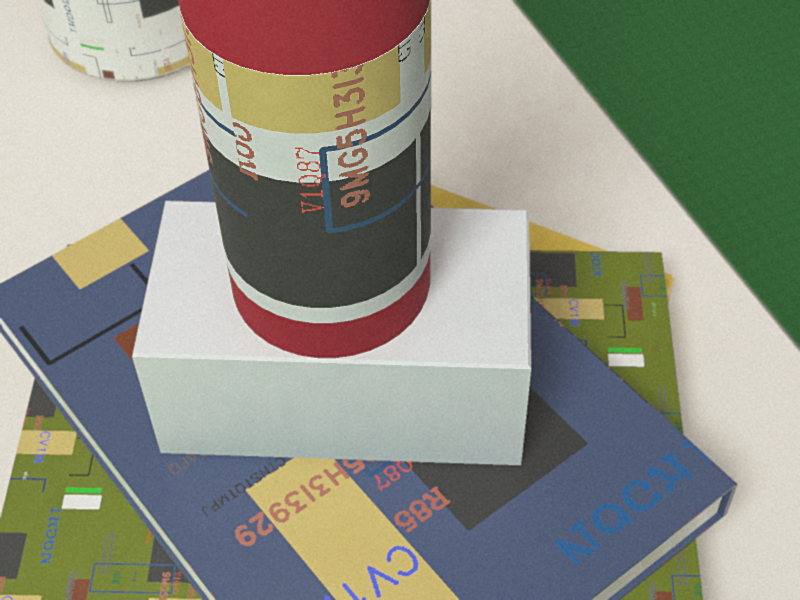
whats closer to the camera the spot at pixel (x=796, y=403) or the box at (x=350, y=401)
Tell me briefly.
Answer: It's the box at (x=350, y=401).
Please tell me the depth of the spot at pixel (x=747, y=132) as seen from the camera. Tell me briefly.
Answer: It's about 155.3 centimeters away.
Distance from the box at (x=350, y=401) to the spot at pixel (x=101, y=547)? Tell me briefly.
Answer: About 8.9 centimeters apart.
depth check: the spot at pixel (x=653, y=220) beyond the spot at pixel (x=101, y=547)? True or false?
Answer: True.
The spot at pixel (x=284, y=443) is less than 18 centimeters from camera, true? True or false?
Answer: False.
depth from camera for the spot at pixel (x=47, y=343)
Tell me briefly.
Answer: 40.3 centimeters from the camera.
Where along the depth axis is the spot at pixel (x=595, y=519), counting from the camera? Tell me briefly.
Answer: Around 36.3 centimeters.
